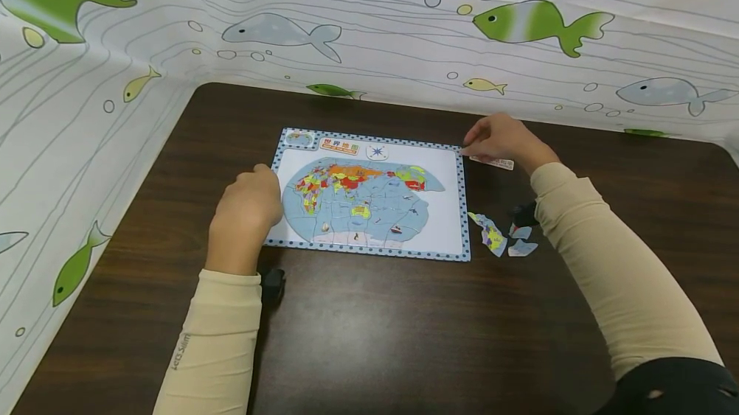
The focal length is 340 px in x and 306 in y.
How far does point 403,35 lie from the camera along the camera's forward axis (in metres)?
0.45

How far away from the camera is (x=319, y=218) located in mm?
487

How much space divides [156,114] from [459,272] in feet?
1.63

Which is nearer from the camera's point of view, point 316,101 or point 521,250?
point 521,250

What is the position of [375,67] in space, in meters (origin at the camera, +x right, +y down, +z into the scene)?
(0.009, -0.243, 0.518)

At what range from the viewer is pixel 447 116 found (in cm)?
68.0

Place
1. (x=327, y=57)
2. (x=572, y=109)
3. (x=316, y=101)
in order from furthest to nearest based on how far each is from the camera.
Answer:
(x=316, y=101) → (x=572, y=109) → (x=327, y=57)

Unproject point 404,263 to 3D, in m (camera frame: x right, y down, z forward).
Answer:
(0.047, 0.083, 0.467)

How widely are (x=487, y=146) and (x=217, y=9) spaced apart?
1.359 feet

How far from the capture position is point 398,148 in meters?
0.56

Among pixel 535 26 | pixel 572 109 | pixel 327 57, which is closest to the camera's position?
pixel 535 26

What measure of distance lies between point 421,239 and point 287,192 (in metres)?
0.21

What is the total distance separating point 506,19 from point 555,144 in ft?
0.98

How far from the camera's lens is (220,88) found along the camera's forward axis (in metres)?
0.60

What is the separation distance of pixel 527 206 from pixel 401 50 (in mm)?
302

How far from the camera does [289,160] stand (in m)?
0.53

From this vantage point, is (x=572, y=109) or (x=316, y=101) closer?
(x=572, y=109)

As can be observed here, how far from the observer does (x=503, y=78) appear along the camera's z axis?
0.51 meters

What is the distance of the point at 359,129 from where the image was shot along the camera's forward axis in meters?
0.69

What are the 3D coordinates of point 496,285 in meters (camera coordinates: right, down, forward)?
(0.172, 0.116, 0.464)

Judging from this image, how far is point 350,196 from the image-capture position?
1.666 feet

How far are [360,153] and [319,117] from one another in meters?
0.19

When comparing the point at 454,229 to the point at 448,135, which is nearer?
the point at 454,229
